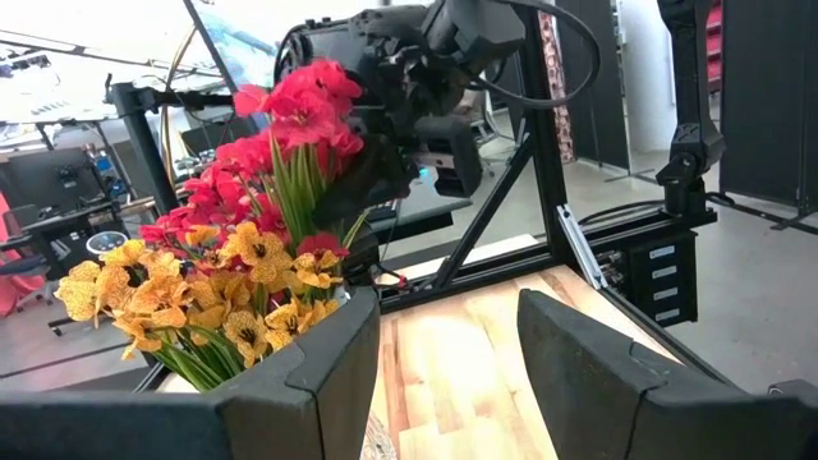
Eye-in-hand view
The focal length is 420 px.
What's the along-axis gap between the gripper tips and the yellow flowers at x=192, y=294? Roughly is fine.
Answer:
around 11 cm
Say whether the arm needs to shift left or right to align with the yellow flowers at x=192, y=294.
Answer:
left
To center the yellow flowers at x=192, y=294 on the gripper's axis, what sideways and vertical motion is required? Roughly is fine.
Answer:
left: 13 cm / down: 6 cm
